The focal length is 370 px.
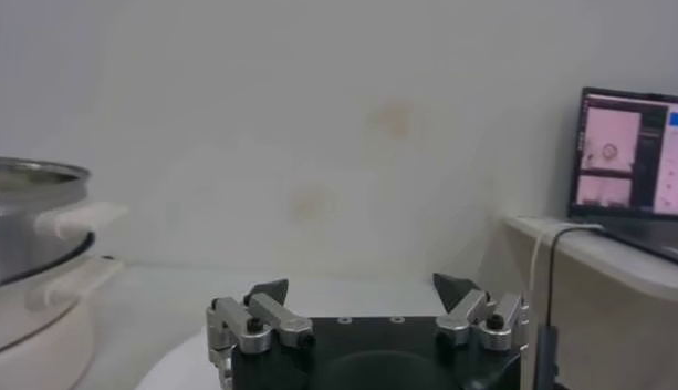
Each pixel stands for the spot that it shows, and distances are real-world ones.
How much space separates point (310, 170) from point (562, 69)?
543 millimetres

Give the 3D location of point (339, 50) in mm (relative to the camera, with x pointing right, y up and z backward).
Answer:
(0, 268, -680)

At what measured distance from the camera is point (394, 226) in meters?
0.743

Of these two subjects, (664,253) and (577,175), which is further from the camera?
(577,175)

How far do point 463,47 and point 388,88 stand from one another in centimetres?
16.5

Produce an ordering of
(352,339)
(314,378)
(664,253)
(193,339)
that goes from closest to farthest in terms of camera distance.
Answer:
1. (314,378)
2. (352,339)
3. (193,339)
4. (664,253)

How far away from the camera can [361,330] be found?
158mm

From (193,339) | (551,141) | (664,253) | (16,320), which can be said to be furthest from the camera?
(551,141)

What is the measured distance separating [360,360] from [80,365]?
1.291 feet

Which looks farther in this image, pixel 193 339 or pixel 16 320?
pixel 193 339

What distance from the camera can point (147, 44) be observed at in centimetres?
66.6

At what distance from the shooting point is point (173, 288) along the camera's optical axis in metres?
0.626

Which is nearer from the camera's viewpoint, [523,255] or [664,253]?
[664,253]

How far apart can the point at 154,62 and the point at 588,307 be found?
3.229ft

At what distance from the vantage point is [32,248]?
311 mm

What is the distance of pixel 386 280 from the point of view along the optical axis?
0.741 metres

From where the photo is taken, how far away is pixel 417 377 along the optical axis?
0.419 ft

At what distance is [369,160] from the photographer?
28.23 inches

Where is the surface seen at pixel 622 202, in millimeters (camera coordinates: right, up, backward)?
(565, -15, -709)

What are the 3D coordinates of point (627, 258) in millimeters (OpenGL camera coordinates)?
(399, -88, -490)

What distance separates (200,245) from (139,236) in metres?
0.115

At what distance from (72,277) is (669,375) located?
1100mm

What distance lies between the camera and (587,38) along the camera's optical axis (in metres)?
0.713
